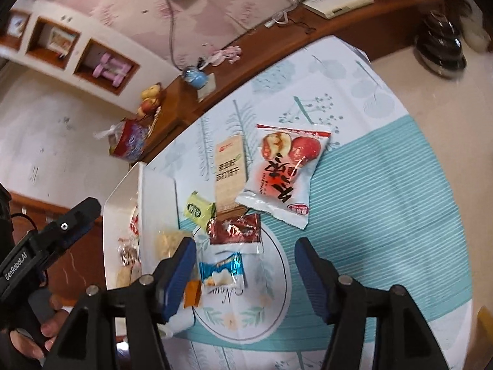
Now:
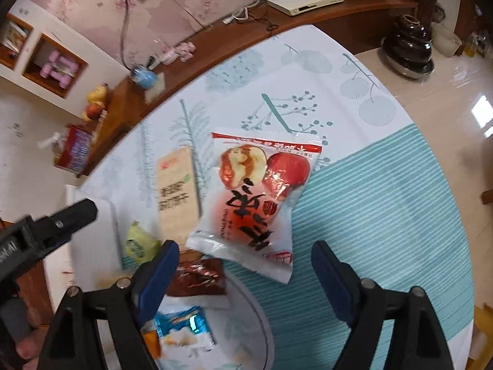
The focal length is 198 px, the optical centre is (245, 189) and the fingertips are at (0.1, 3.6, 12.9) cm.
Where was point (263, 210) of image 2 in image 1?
[288, 173]
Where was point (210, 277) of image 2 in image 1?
[250, 228]
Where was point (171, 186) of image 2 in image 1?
[226, 163]
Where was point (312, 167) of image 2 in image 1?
[324, 147]
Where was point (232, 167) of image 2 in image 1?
[269, 146]
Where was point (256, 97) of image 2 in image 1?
[290, 99]
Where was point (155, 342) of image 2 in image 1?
[196, 290]
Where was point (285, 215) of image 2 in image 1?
[304, 179]
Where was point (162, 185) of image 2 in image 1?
[219, 162]
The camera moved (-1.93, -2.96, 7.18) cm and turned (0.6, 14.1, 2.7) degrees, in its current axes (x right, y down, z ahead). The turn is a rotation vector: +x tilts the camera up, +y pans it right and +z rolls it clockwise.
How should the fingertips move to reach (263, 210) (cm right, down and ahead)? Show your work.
In image 1: (288, 173)
Lens distortion: small
Without the rotation = (288, 173) rotated by (-0.6, -14.1, -2.7) degrees = (238, 175)
Shift in y = 175 − 210 = -35 px
Pixels from centre = 175 − 189 = -14 px
Depth = (focal length × move down − pixels from centre × move ahead) ÷ shift = (198 × (-2.96) − (-14) × 7.18) ÷ (-35) = (-586.08 − (-100.52)) ÷ (-35) = -485.56 ÷ (-35) = 13.9 cm
Right of the camera = (x − centre x) × depth ÷ focal length = (263 − 245) × 13.9 ÷ 198 = 1.3 cm
Down from the camera = (y − centre y) × depth ÷ focal length = (210 − 189) × 13.9 ÷ 198 = 1.5 cm
Offset = (right, down, depth) − fingertips = (1.3, 1.5, 13.9) − (0.1, 3.6, 12.9) = (1.2, -2.1, 1.0) cm
Is that point where the fingertips would close? no
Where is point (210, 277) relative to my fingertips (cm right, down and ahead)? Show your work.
In image 1: (250, 228)
Lens distortion: too large to triangulate
Depth by eye ≈ 17.0 cm
Right of the camera ≈ -3.3 cm
Down from the camera ≈ 8.3 cm
Offset = (right, down, depth) − fingertips = (-3.3, 8.3, 17.0) − (0.1, 3.6, 12.9) = (-3.4, 4.7, 4.1) cm
Is that point where the fingertips would close? no
